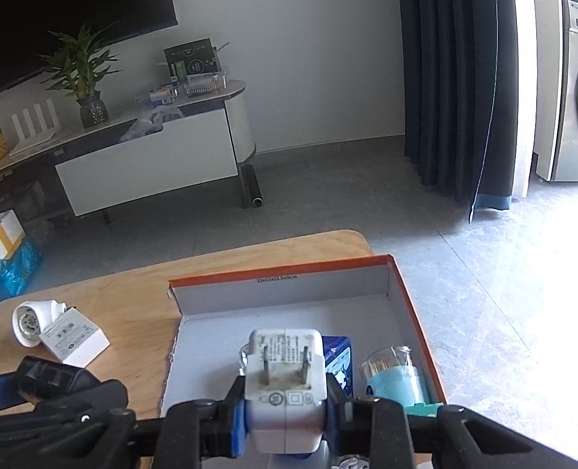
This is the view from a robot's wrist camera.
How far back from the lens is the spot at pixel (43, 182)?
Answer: It's 1505 millimeters away.
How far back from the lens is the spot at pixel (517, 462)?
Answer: It's 55 millimeters away.
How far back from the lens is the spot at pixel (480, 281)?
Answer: It's 969 millimeters away.
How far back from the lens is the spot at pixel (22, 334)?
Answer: It's 381 millimeters away.
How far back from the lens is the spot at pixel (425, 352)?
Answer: It's 273 millimeters away.
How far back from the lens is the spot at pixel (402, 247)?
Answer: It's 1144 millimeters away.
